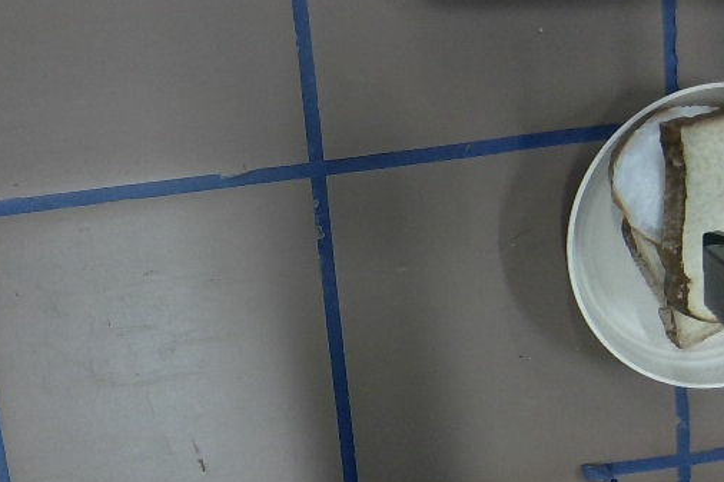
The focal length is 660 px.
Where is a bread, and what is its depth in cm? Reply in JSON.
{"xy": [691, 140], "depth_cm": 39.0}
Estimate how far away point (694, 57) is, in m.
0.440
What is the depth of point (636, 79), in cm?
44.1
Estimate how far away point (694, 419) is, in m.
0.474
